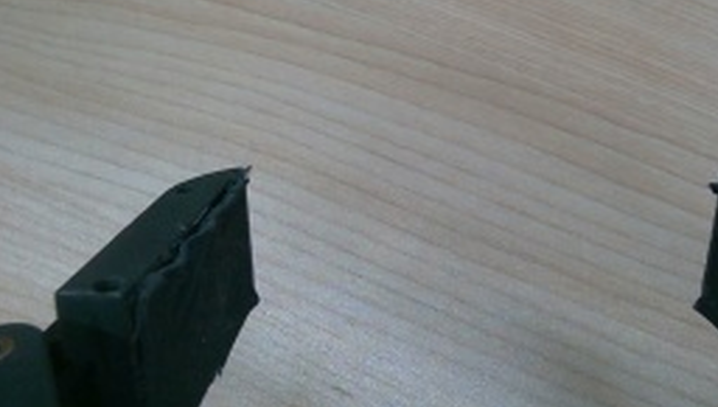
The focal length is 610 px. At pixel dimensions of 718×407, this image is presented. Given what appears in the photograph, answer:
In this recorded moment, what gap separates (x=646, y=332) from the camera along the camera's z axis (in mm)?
130

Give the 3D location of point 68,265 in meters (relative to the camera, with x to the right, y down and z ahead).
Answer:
(-0.065, 0.014, 0.147)

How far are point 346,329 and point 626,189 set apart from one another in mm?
77

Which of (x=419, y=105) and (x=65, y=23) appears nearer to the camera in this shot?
(x=419, y=105)

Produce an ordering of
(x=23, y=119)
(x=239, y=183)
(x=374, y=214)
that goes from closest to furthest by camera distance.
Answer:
1. (x=239, y=183)
2. (x=374, y=214)
3. (x=23, y=119)

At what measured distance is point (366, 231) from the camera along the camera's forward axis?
0.15m

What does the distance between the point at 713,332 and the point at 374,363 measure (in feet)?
0.25

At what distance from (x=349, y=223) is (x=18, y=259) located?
7.5 cm

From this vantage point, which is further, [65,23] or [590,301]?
[65,23]

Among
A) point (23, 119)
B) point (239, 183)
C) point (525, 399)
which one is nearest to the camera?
point (239, 183)

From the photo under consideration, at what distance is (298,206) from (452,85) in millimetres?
55

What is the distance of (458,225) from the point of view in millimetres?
146

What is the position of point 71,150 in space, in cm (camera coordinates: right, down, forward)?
(-7.3, -1.4, 16.3)

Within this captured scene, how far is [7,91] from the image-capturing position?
0.17m

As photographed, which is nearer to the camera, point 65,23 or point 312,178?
point 312,178

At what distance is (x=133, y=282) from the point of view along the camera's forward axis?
0.218ft

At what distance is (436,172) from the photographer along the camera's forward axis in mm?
154

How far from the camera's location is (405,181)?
153 mm

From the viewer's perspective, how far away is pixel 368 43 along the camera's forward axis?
0.581ft

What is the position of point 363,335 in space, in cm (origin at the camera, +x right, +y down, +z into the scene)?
(0.1, 2.8, 13.4)

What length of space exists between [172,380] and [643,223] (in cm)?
11.5

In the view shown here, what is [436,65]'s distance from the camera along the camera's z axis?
0.562 feet

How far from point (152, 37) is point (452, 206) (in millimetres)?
102
